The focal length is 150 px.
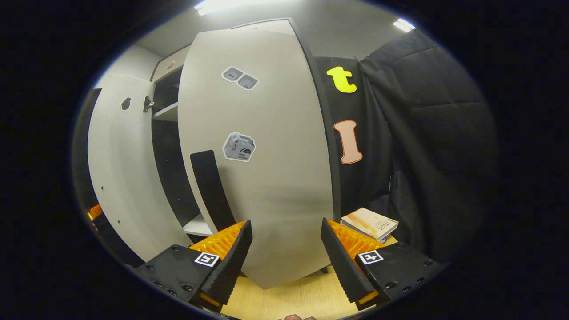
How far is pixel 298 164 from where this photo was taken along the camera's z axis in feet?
0.85

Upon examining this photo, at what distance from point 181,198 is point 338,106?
1019 mm

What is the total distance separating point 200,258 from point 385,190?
1126mm

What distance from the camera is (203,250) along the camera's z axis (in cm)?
7.4

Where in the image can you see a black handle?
[211,191]

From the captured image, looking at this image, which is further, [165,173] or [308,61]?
[165,173]

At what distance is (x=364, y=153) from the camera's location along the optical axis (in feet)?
2.87

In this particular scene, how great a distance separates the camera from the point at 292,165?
10.05 inches

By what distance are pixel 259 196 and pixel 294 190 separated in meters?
0.07

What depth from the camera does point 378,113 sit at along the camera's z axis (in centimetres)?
79.7

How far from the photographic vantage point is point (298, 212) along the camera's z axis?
0.889ft

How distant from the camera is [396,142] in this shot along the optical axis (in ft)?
2.37

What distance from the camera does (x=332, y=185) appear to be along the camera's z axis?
28.1 centimetres

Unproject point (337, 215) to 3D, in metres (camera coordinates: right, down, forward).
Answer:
(0.121, 0.137, 0.293)

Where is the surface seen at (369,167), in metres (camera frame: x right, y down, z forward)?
(0.597, 0.038, 0.890)

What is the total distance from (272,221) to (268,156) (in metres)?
0.14

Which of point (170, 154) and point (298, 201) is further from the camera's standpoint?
point (170, 154)

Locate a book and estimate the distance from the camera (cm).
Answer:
(369, 222), 56.7 cm

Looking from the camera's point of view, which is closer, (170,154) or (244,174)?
(244,174)
